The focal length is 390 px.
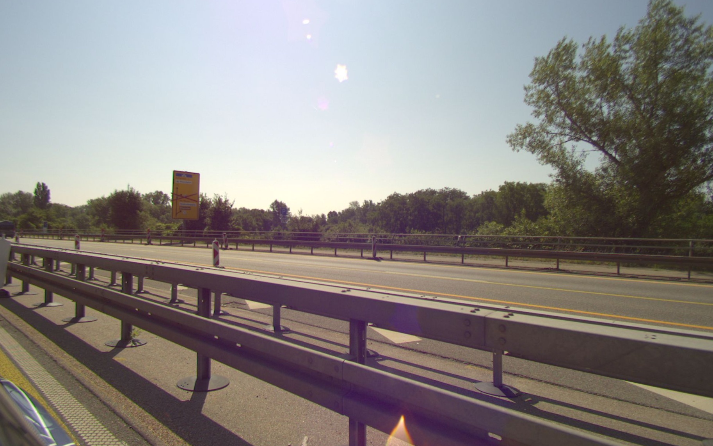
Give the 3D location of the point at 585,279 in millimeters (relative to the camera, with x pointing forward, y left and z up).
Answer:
(13277, -7627, -1844)

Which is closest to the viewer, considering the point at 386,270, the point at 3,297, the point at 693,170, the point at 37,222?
the point at 3,297

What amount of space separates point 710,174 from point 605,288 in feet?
38.6

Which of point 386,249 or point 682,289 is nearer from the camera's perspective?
point 682,289

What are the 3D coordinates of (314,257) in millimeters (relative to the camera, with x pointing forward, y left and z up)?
(21297, 2350, -1863)

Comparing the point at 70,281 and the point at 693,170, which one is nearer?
the point at 70,281

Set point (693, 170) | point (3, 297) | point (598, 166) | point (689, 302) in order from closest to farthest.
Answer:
point (3, 297)
point (689, 302)
point (693, 170)
point (598, 166)

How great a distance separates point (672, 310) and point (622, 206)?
12.7 metres

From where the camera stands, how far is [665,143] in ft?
57.6

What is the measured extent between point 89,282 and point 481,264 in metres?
15.1

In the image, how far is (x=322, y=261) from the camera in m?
19.3

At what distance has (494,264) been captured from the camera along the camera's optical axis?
17.6 metres

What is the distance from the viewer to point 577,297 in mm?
10127

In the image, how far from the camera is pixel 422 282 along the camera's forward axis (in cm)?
1278

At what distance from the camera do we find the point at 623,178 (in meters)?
18.6

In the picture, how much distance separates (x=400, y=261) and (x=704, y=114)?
48.8ft

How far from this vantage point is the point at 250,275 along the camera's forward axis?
47.5ft

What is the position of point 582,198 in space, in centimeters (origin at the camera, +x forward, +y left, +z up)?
(2156, -1227, 130)

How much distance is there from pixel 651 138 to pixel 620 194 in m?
3.00

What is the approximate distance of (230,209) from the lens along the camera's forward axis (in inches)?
1604

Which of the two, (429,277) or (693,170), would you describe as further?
(693,170)

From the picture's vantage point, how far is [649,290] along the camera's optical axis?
1133cm

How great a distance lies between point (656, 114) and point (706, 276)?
8459 mm
